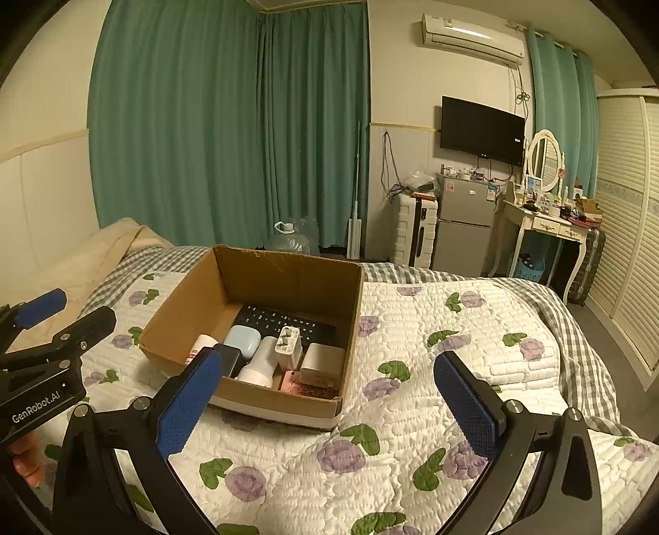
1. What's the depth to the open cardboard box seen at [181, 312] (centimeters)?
~27.9 cm.
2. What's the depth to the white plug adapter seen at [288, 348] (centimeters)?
~28.4 cm.
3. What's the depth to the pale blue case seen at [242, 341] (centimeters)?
~31.9 cm.
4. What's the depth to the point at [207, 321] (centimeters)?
~34.2 cm.
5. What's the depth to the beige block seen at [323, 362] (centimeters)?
~29.0 cm.
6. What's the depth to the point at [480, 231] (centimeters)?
~152.6 cm.
